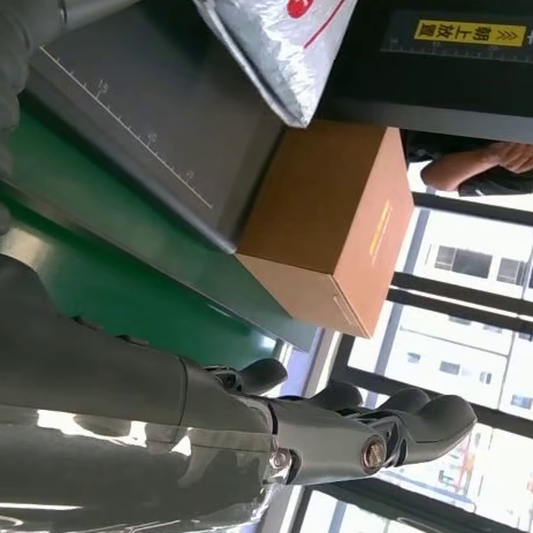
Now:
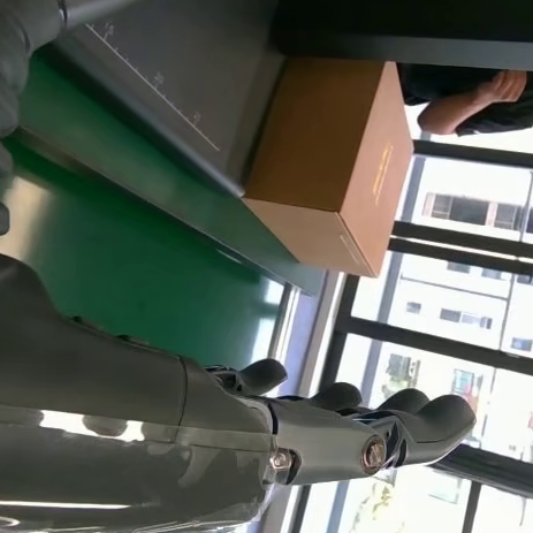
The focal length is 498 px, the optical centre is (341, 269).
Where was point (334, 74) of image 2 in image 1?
[336, 135]
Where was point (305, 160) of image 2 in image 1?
[301, 220]
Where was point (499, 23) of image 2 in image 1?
[502, 97]
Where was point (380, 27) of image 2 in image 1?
[383, 93]
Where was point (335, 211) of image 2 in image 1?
[329, 273]
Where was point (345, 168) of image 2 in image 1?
[342, 230]
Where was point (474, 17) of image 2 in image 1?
[478, 90]
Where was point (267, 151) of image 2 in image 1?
[264, 208]
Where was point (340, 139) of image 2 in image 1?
[338, 201]
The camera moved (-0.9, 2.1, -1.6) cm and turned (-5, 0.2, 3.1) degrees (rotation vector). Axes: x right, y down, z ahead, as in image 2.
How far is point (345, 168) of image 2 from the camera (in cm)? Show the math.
In image 1: (342, 230)
Lens distortion: small
Without the rotation = (342, 230) rotated by (5, -0.2, -3.1) degrees = (337, 186)
Parallax in y = 186 − 168 = 18 px
Pixels from centre = 186 − 269 = -83 px
Depth = (focal length × move down − pixels from centre × move ahead) / parallax = (498 × 2.1 − (-83) × (-1.6)) / 18 = (1045.8 − 132.8) / 18 = 913 / 18 = 50.7 cm
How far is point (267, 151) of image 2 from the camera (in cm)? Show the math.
In image 1: (264, 208)
Lens distortion: small
Without the rotation = (264, 208) rotated by (5, -0.2, -3.1) degrees = (257, 168)
Parallax in y = 168 − 151 = 17 px
Pixels from centre = 168 − 269 = -101 px
Depth = (focal length × move down − pixels from centre × move ahead) / parallax = (498 × 2.1 − (-101) × (-1.6)) / 17 = (1045.8 − 161.6) / 17 = 884.2 / 17 = 52.0 cm
